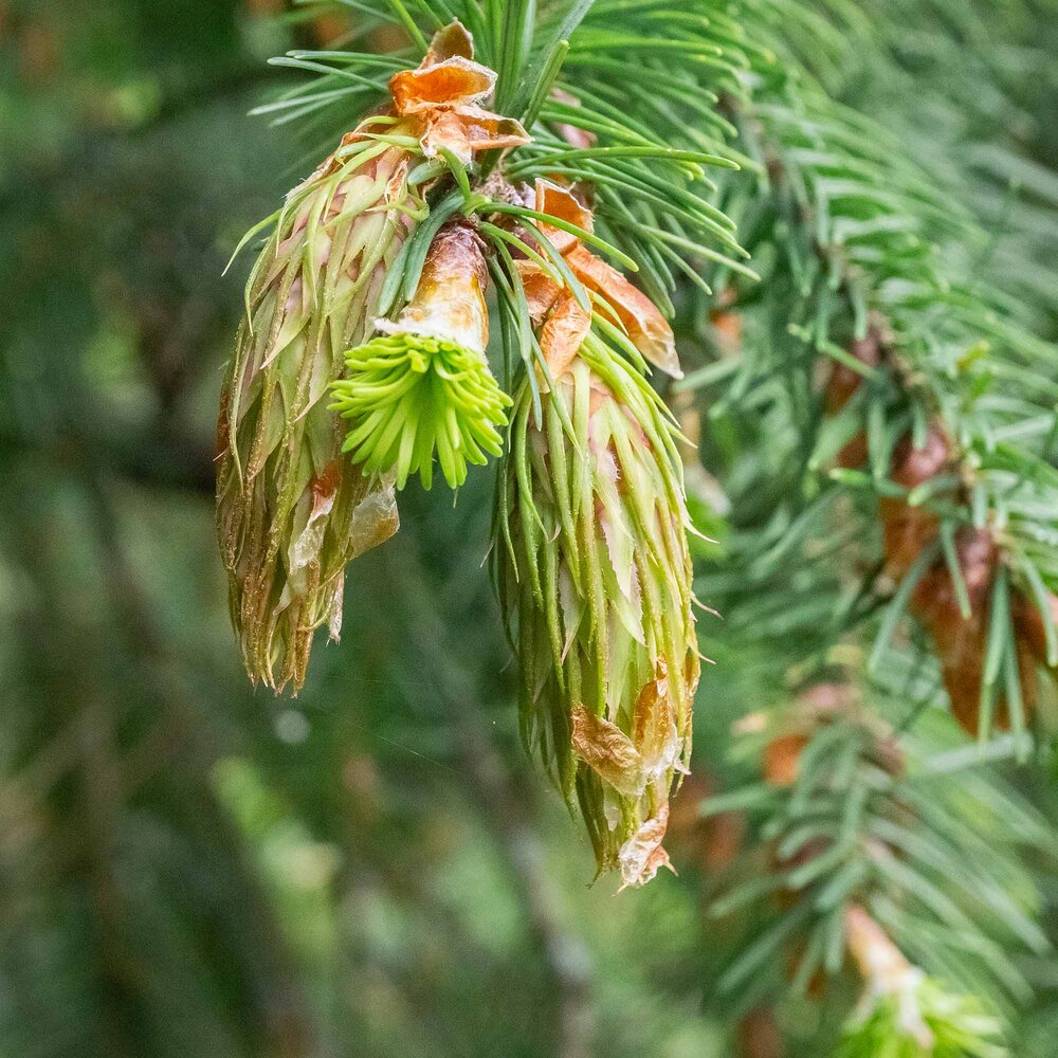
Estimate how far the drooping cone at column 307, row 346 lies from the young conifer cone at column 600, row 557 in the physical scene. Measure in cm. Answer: 2.6 cm
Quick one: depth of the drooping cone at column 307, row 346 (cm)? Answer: 12.8 cm
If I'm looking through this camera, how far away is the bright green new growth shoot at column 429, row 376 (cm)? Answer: 12.3 cm
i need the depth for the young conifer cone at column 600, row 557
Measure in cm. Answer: 13.2 cm
